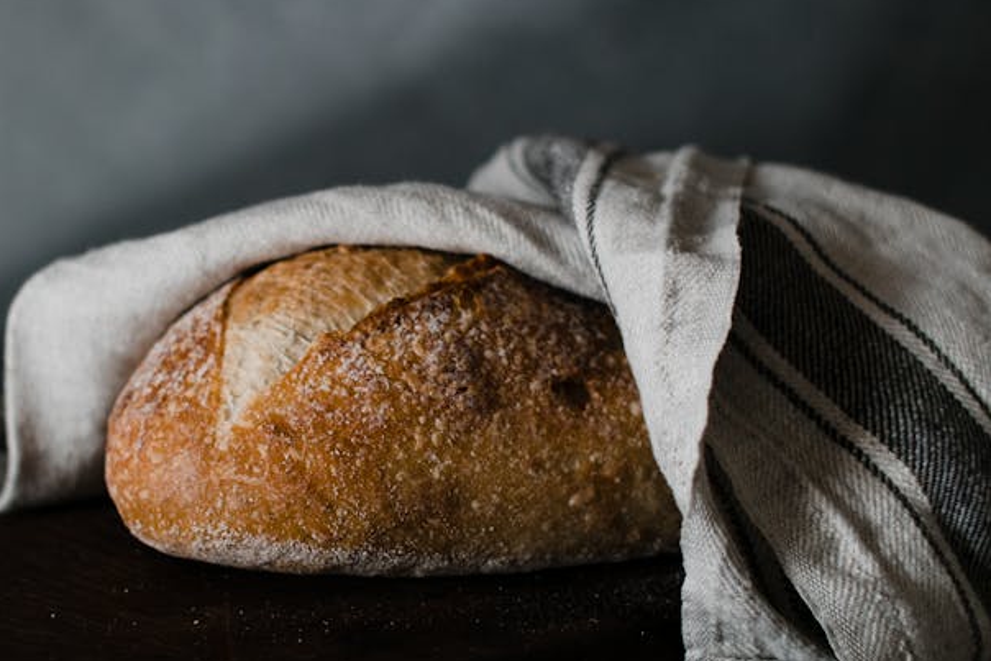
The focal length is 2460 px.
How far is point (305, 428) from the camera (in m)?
0.83
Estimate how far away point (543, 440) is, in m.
0.83
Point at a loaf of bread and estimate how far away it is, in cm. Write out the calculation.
Pixel: (388, 423)
Edges: (112, 417), (643, 428)
Span in pixels = √((643 - 112)² + (428 - 417)²) = 531 px
Real span ≈ 18.0 cm
Depth = focal length · real span / span in pixels = 2460 · 18.0 / 531 = 83.4 cm
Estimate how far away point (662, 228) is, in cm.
82.5
